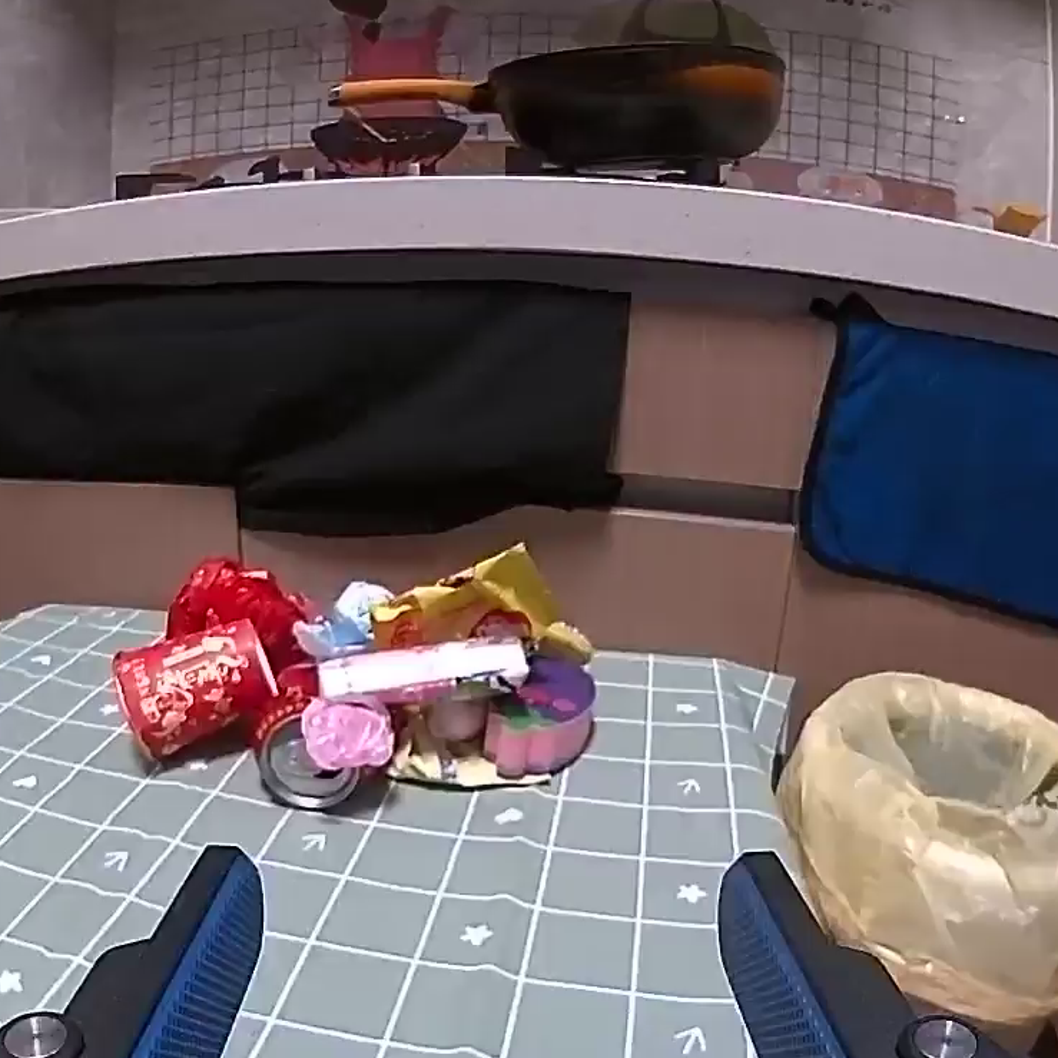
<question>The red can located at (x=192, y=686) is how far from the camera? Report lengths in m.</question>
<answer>The red can located at (x=192, y=686) sits about 0.473m away.</answer>
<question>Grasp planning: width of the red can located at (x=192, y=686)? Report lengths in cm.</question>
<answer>I'd put it at 5.7cm.</answer>
